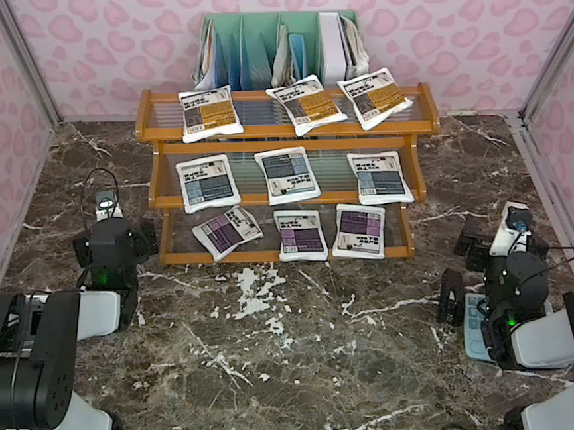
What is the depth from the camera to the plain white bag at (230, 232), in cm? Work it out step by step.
Edges: (205, 246), (254, 218)
Real size ≈ 11.4 cm
Size in the image = √((254 − 205)² + (246 − 218)²) = 56 px
Focal length ≈ 500 px
Distance = focal length × real size ÷ size in the image = 500 × 11.4 ÷ 56 = 101.8 cm
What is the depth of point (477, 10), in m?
1.060
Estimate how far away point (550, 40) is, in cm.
111.1
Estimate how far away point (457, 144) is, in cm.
118.7
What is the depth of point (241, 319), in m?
0.907
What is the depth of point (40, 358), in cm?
46.9
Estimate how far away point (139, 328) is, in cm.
90.4
